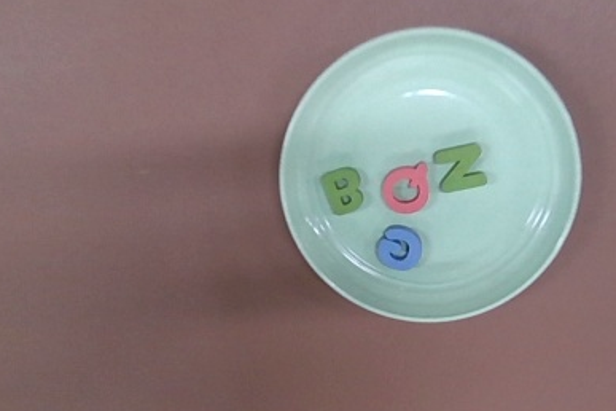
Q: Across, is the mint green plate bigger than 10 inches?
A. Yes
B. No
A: B
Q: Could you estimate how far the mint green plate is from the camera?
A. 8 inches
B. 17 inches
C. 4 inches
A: B
